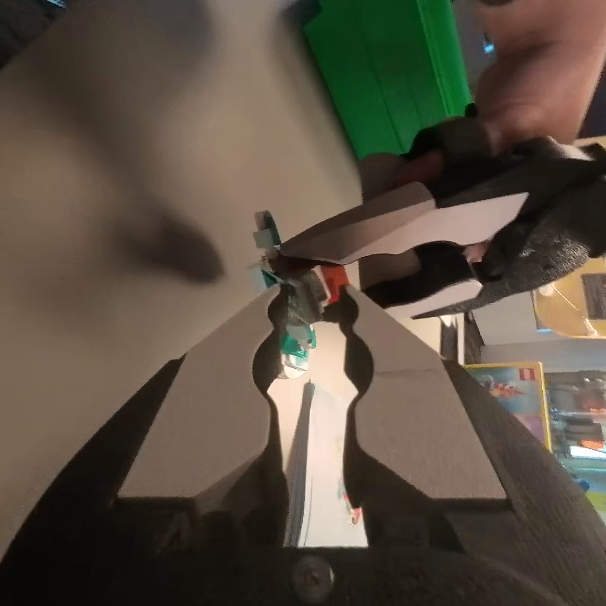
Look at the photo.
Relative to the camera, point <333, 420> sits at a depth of 301 millimeters.
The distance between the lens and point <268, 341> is 102 millimeters.
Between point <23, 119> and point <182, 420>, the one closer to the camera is point <182, 420>.
